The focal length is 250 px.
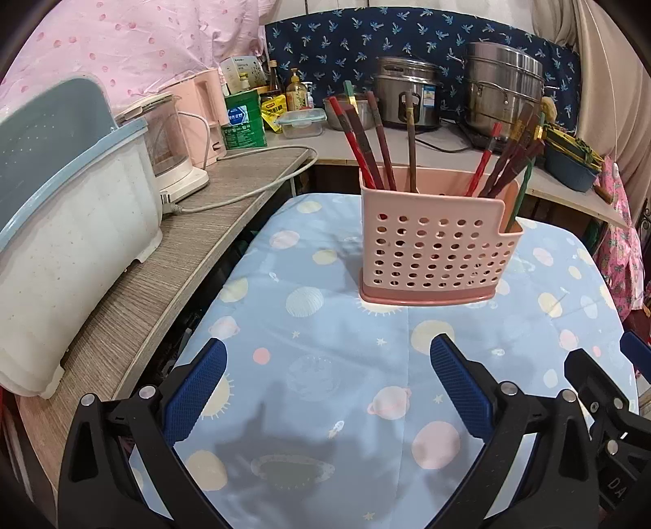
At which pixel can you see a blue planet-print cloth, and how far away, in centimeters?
[338,366], 24.0 centimeters

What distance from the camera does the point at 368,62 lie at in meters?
0.792

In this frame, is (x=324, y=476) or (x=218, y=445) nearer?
(x=324, y=476)

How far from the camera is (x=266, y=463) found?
0.170m

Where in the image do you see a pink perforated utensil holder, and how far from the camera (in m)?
[438,252], 0.233 m

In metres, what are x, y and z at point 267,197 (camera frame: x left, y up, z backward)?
(0.100, 0.112, -0.409)

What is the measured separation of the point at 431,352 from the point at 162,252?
1.157ft

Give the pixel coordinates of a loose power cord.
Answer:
(243, 198)

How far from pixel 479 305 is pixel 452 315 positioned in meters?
0.045

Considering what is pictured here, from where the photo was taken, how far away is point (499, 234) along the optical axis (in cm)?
20.8

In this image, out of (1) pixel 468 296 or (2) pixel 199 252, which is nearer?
(1) pixel 468 296

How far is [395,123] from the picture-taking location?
2.373 feet

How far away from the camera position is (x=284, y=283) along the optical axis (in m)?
0.329

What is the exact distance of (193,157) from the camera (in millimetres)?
510

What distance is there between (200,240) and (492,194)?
1.154 feet

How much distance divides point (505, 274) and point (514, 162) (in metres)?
0.214

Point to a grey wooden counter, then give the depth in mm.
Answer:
(163, 261), 290 mm

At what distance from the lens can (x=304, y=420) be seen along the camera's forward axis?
201mm

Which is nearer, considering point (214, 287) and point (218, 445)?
point (218, 445)

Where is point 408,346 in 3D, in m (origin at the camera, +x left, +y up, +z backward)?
(-0.088, -0.089, -0.247)

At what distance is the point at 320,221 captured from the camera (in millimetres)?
426
